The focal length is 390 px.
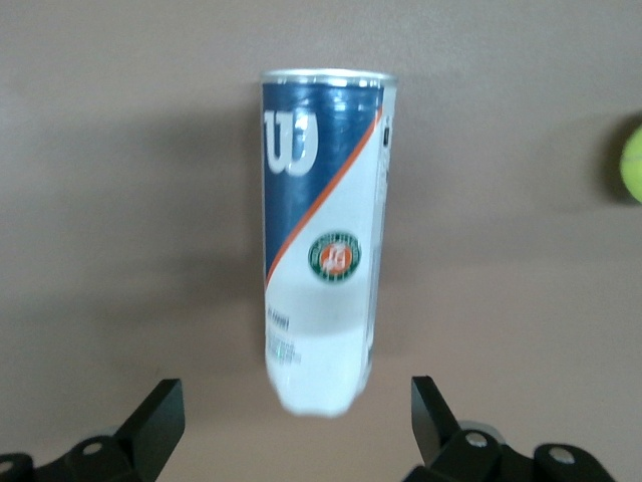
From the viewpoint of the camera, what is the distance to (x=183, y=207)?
278 mm

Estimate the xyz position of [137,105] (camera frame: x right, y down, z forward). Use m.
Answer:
(-0.122, -0.090, 0.253)

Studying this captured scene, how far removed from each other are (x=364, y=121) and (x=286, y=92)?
0.042 m

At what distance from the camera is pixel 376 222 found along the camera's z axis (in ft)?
0.737

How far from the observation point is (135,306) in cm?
30.6

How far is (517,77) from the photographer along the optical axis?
0.251 metres

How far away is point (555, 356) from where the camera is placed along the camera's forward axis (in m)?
0.330

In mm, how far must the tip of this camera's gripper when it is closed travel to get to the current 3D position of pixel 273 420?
212

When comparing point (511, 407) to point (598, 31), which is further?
point (511, 407)

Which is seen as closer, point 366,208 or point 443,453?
point 443,453

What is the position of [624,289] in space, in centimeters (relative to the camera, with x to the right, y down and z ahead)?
(24.1, 3.8, 30.8)

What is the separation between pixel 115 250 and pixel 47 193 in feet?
0.196

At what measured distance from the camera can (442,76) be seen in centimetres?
25.1

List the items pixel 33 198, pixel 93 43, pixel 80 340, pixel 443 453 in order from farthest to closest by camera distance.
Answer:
pixel 80 340
pixel 33 198
pixel 93 43
pixel 443 453

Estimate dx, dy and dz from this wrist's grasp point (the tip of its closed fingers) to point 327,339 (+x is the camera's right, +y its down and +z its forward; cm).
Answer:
(1.3, -0.1, 7.0)

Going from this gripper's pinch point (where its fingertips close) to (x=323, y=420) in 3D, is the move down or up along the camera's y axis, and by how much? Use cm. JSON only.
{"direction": "down", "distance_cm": 10.0}

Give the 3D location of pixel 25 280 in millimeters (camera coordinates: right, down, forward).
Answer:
(-229, 29, 296)

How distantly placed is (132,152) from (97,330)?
0.152 meters

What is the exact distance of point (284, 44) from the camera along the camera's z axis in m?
0.243

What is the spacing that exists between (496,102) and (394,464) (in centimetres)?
32.8

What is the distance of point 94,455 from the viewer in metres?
0.100

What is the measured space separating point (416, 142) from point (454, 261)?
96mm

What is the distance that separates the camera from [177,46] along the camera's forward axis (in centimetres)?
24.2

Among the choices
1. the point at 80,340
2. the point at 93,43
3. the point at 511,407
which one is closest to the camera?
the point at 93,43

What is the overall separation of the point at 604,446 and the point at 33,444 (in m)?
0.532

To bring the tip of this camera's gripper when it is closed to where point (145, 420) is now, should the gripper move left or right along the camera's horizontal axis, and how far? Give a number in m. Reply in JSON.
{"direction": "left", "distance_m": 0.044}

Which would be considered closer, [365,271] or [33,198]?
[365,271]
